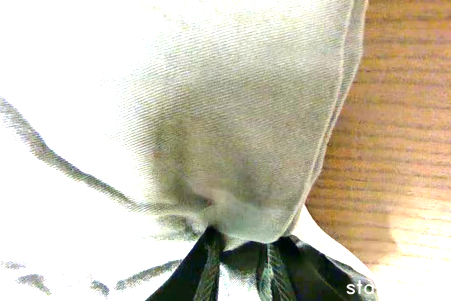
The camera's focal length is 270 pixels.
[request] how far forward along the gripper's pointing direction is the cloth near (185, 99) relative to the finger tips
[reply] Roughly 0.6 centimeters.
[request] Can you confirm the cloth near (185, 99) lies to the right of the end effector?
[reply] No.
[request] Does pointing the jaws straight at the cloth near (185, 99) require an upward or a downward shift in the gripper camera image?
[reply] Up.
